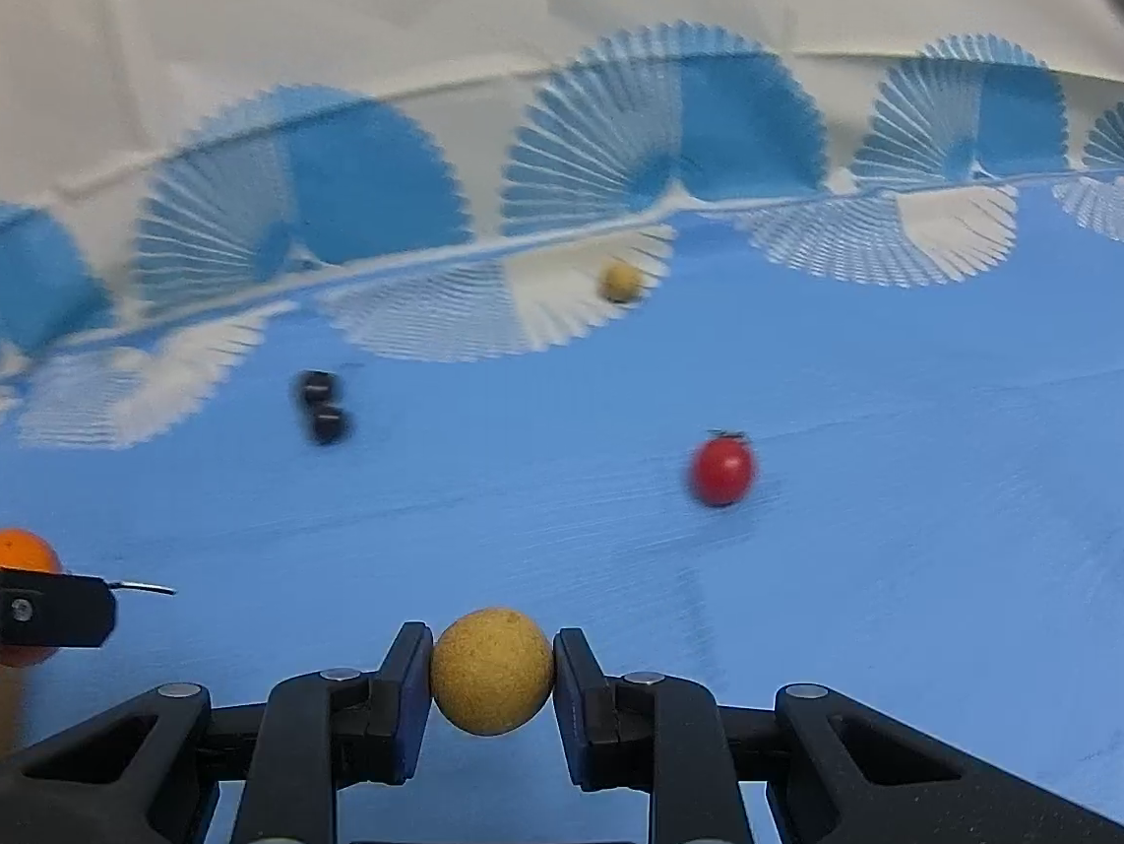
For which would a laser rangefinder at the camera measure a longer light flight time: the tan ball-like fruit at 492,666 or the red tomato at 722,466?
the red tomato
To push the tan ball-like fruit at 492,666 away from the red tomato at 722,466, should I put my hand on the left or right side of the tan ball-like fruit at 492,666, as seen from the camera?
right
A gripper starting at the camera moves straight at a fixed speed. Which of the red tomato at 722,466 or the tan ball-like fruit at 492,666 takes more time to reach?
the red tomato
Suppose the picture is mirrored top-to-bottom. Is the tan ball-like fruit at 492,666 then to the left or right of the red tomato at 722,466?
left
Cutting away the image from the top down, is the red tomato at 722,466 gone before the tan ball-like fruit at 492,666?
yes
